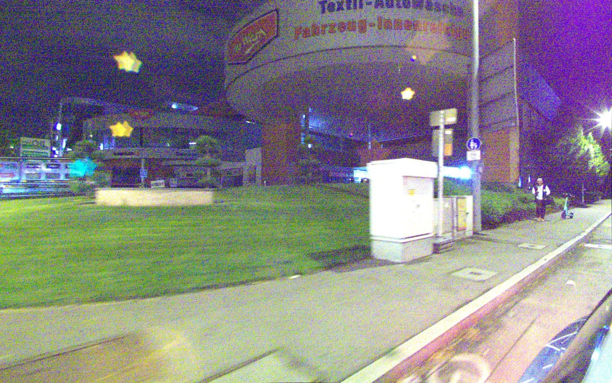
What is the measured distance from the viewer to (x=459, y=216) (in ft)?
28.7

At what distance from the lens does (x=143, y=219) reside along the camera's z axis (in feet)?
20.8

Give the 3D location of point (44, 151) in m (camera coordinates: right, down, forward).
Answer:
(-41.97, -5.73, 51.57)

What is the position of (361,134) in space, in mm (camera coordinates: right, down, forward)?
(10949, -9377, 57677)

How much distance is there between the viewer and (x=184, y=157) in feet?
164

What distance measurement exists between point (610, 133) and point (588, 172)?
38802mm

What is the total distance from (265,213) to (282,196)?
14.4ft

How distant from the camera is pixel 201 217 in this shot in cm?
693

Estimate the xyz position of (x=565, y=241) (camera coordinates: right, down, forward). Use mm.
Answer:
(6996, 1359, 8384)

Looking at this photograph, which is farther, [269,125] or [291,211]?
[269,125]

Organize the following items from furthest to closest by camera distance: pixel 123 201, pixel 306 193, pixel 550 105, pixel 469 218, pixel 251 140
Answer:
pixel 251 140, pixel 550 105, pixel 306 193, pixel 469 218, pixel 123 201

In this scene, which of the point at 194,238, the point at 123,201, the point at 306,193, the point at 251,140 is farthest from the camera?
the point at 251,140

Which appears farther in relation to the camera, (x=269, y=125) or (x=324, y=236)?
(x=269, y=125)

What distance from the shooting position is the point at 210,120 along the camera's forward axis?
51.7 meters

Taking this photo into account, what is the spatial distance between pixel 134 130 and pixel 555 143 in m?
60.8

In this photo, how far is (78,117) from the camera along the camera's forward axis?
180 ft

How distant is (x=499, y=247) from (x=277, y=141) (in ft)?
140

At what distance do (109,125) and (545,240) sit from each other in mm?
56776

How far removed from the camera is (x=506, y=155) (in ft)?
85.5

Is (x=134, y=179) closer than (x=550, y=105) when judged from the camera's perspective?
No

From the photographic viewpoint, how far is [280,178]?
157 ft

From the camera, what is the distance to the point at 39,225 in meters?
5.97

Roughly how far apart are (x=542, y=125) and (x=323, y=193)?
4328 centimetres
